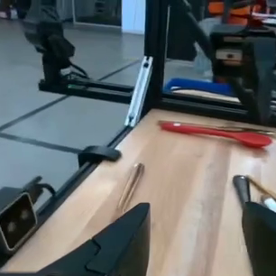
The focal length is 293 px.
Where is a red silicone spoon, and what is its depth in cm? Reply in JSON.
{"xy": [216, 132], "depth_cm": 53.1}
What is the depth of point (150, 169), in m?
0.427
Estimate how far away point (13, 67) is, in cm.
392.9
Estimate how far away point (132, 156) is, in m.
0.454
